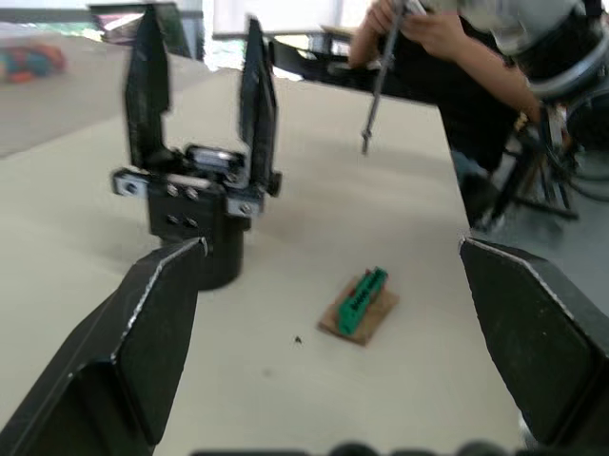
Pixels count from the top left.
**Question:** Guess how far the green block at (362,301) is from the lens. In cm, please.
**Answer:** Its depth is about 21.3 cm.

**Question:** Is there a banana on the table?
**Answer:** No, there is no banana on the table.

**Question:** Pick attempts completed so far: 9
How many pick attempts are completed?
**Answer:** 9 pick attempts

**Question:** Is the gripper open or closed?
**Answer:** The gripper is open.

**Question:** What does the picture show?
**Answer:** A wrist camera view of a pale table with a small green object on a brown square piece, a black two-fingered gripper standing nearby, and a person in the background.

